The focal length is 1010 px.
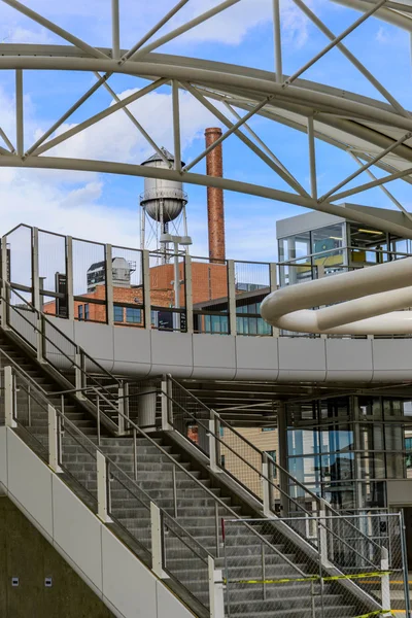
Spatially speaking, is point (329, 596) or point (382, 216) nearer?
point (329, 596)

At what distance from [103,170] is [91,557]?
20.4ft

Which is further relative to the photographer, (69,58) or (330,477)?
(330,477)

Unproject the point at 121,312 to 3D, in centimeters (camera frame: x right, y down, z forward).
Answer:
(-221, 9, 2638)

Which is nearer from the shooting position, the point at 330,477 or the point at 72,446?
the point at 72,446

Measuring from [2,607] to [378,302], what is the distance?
9742 millimetres

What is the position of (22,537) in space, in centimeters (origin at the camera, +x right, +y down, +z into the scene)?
(-366, 454, 2016)

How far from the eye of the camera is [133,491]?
15953 millimetres

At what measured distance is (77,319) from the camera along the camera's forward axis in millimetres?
25250

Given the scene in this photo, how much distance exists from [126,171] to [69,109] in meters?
1.55

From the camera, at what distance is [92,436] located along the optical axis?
1936 centimetres

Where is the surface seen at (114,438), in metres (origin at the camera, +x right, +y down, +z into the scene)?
(-1.76, 2.50, 19.58)

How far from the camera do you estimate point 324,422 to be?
31.5 meters

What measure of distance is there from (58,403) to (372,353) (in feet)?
37.5

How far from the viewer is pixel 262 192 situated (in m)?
17.5

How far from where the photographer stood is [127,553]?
15.4 metres

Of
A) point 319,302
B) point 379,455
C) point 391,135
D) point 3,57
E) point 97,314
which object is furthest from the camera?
point 379,455

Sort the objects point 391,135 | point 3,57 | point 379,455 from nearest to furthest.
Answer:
1. point 3,57
2. point 391,135
3. point 379,455

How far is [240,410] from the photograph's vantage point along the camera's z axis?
39.4 metres

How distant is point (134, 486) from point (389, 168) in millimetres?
15679

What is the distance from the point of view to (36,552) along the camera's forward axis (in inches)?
781

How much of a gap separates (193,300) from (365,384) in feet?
20.5

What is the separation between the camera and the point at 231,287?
28.4 metres
